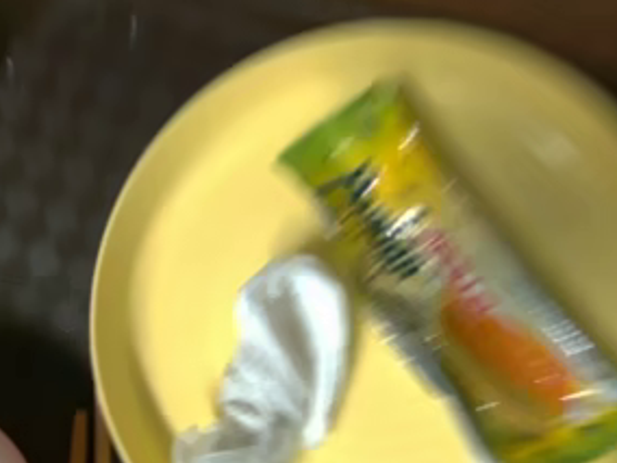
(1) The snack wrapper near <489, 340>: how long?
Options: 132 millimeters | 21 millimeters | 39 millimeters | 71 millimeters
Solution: 132 millimeters
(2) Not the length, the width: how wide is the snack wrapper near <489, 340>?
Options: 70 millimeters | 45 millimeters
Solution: 45 millimeters
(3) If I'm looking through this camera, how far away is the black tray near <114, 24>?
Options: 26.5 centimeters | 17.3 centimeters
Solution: 26.5 centimeters
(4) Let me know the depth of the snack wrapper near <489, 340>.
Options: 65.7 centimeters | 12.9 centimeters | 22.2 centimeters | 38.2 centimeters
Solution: 22.2 centimeters
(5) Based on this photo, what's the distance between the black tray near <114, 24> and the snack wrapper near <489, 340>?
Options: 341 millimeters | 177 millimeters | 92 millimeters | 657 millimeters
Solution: 177 millimeters
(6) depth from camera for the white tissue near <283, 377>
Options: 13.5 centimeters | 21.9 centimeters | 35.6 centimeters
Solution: 21.9 centimeters
